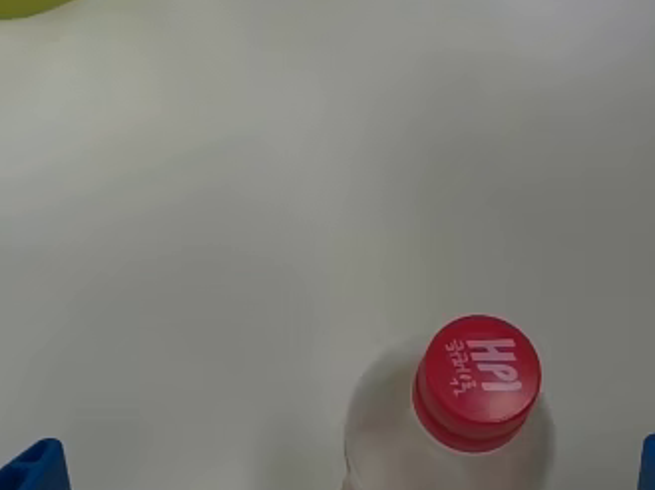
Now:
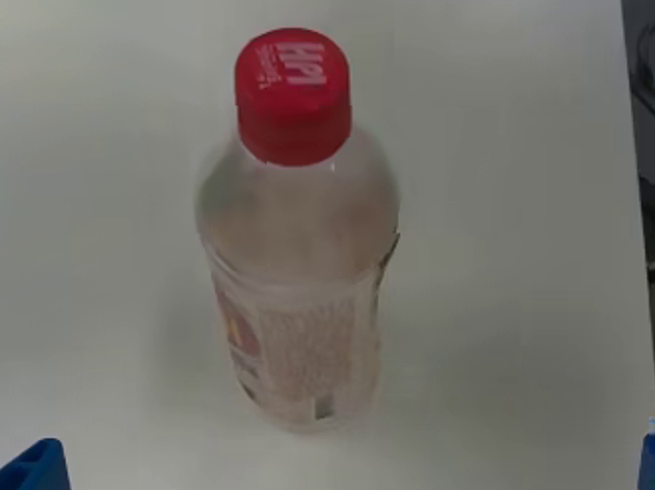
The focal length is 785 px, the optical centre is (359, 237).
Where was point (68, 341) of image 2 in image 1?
[167, 481]
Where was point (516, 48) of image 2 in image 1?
[607, 159]
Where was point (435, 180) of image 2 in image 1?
[529, 307]
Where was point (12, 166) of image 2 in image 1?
[103, 285]
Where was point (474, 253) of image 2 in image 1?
[571, 390]
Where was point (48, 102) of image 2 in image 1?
[136, 214]
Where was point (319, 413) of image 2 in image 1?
out of view
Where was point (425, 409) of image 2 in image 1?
out of view
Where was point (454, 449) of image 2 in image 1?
out of view
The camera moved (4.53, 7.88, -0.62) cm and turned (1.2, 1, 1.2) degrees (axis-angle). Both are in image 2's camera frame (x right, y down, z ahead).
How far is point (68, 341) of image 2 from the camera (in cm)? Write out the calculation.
In image 1: (167, 481)
Lens distortion: small
Corrected for the turn = (167, 481) rotated by (-1.2, -1, -1.2) degrees = (156, 504)
Shift in y = 504 - 341 = 163 px
Pixels from centre = 504 - 237 = 267 px
Depth = (focal length · move down - pixels from centre · move ahead) / shift = (785 · 7.88 - 267 · (-0.62)) / 163 = (6185.8 - (-165.54)) / 163 = 6351.34 / 163 = 39.0 cm
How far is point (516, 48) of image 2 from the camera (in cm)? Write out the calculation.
In image 1: (607, 159)
Lens distortion: small
Corrected for the turn = (607, 159) rotated by (-1.2, -1, -1.2) degrees = (590, 171)
Shift in y = 171 - 48 = 123 px
Pixels from centre = 171 - 237 = -66 px
Depth = (focal length · move down - pixels from centre · move ahead) / shift = (785 · 7.88 - (-66) · (-0.62)) / 123 = (6185.8 - 40.92) / 123 = 6144.88 / 123 = 50.0 cm
